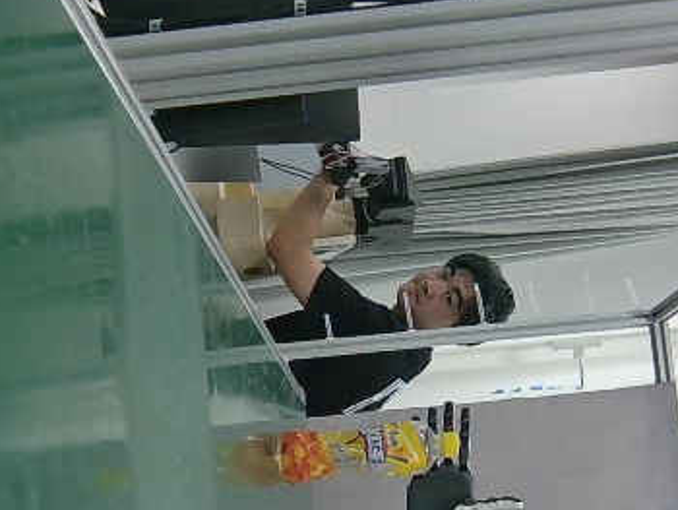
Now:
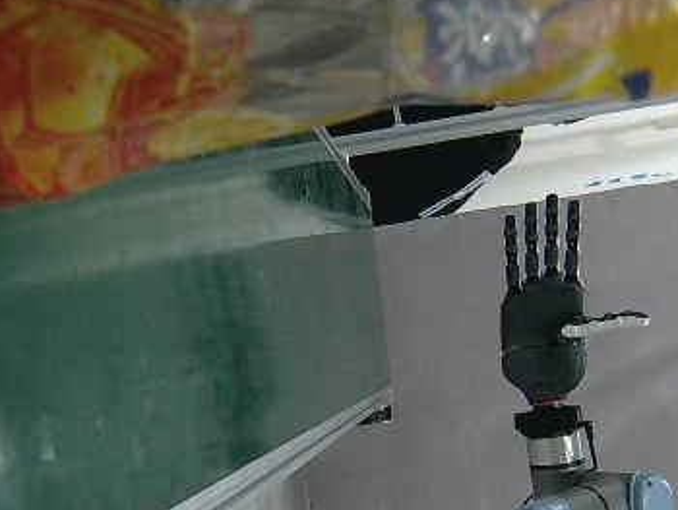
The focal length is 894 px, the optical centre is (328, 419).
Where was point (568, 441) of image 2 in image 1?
out of view
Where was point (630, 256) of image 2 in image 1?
[515, 455]
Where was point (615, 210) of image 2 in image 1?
[502, 416]
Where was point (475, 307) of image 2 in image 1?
[388, 490]
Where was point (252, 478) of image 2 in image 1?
out of view
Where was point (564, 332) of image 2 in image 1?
out of view
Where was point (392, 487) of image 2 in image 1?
out of view
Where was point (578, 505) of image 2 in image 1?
out of view
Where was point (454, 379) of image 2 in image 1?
out of view
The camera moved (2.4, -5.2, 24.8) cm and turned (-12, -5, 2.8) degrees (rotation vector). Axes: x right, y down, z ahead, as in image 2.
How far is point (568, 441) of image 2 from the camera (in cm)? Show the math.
Match in image 1: out of view, so can't triangulate
Depth by eye ≈ 115.8 cm
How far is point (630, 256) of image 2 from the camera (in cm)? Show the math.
Match in image 1: (515, 455)
Lens distortion: small
Without the rotation = (515, 455) rotated by (12, 5, -2.8) degrees = (599, 253)
Parallax in x = 599 − 630 = -31 px
Pixels from centre = 599 − 328 = 271 px
Depth = (focal length × move right − pixels from centre × move ahead) / parallax = (894 × 2.4 − 271 × 24.8) / (-31) = (2145.6 − 6720.8) / (-31) = -4575.2 / (-31) = 147.6 cm
